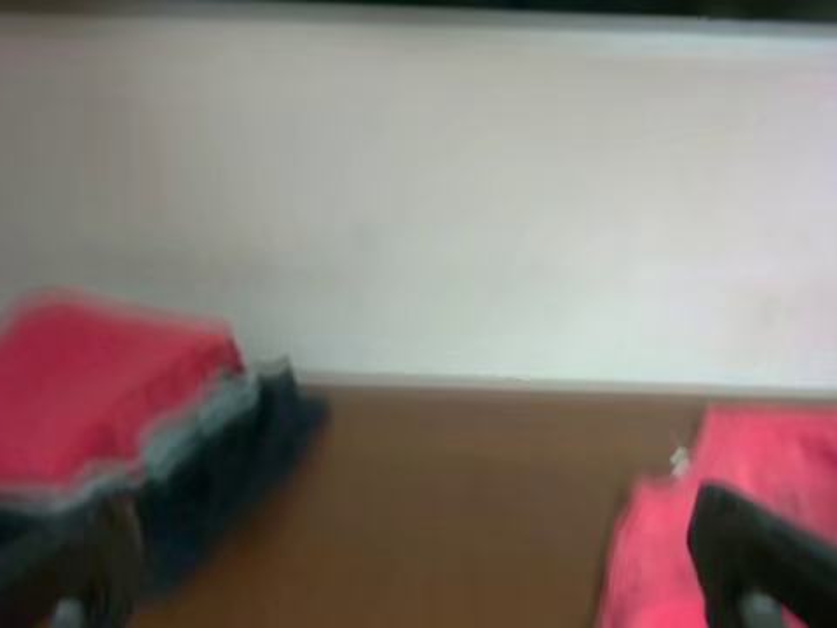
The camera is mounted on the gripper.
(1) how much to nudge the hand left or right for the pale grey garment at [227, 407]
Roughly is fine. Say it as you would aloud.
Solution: left sixteen centimetres
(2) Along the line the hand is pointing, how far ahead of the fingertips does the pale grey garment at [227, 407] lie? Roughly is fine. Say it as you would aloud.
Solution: thirty-three centimetres
